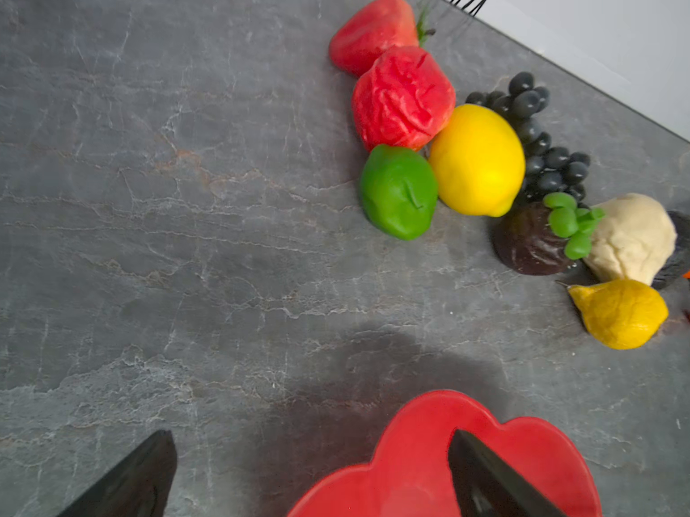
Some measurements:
Gust hitting the beige lumpy fruit located at [633, 239] on its centre-facing side: would it move left or right in the photo?
=> right
Scanning the camera image from right to left, does the beige lumpy fruit located at [633, 239] show up later than the gripper?
=> no
